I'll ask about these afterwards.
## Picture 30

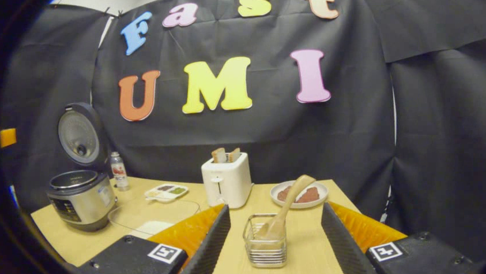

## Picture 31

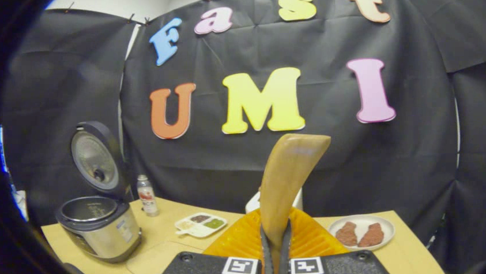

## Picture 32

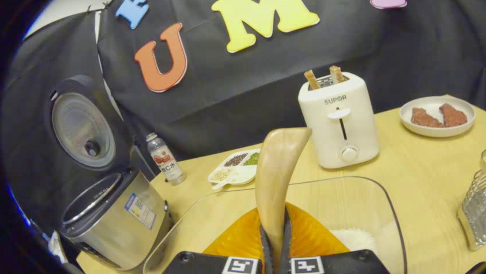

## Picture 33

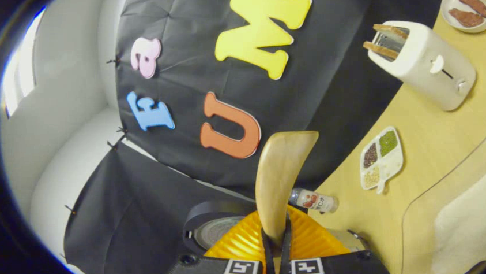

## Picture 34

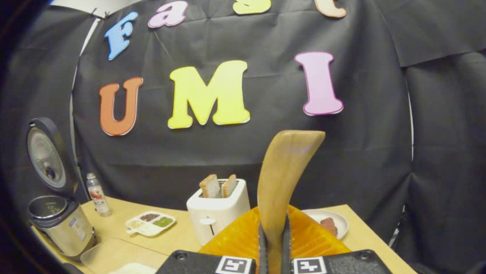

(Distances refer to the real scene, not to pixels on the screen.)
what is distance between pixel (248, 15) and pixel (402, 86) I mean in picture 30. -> 0.968 meters
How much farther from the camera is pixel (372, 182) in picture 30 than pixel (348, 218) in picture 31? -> 0.310 meters
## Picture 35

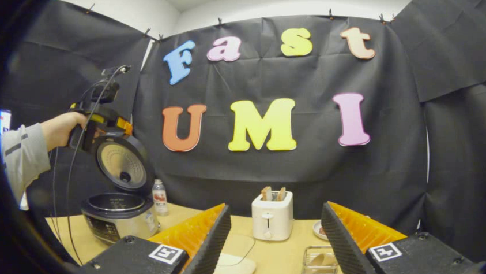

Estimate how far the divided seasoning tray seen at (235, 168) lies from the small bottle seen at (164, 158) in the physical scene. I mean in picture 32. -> 0.222 meters
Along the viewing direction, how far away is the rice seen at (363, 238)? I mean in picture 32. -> 0.156 meters
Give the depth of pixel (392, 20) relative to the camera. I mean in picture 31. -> 0.518 meters
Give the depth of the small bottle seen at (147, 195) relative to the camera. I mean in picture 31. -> 0.626 meters
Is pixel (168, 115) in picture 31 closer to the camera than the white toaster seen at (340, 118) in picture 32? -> nope
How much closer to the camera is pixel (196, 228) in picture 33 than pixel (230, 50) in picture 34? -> 0.439 meters
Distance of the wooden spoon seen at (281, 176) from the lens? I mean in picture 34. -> 0.097 meters
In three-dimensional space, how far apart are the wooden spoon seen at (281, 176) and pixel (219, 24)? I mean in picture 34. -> 0.943 meters
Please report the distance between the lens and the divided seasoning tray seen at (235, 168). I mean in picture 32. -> 0.505 meters
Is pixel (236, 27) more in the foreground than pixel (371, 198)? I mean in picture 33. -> nope
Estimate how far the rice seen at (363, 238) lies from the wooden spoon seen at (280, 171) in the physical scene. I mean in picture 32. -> 0.177 meters
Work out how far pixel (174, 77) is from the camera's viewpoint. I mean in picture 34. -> 0.767 meters
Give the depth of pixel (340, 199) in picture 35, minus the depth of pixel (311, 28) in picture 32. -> 0.285 meters
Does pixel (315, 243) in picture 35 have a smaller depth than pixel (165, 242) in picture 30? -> nope
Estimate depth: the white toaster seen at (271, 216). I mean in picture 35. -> 0.540 meters
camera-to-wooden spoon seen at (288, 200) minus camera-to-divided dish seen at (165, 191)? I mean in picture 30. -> -0.372 meters
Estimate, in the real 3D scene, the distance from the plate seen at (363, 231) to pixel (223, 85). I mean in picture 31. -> 0.866 meters
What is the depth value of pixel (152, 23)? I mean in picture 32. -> 0.659 meters
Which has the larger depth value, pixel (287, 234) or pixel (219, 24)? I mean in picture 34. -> pixel (219, 24)
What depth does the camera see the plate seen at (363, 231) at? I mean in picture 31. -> 0.403 meters
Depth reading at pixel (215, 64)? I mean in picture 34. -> 0.758 meters
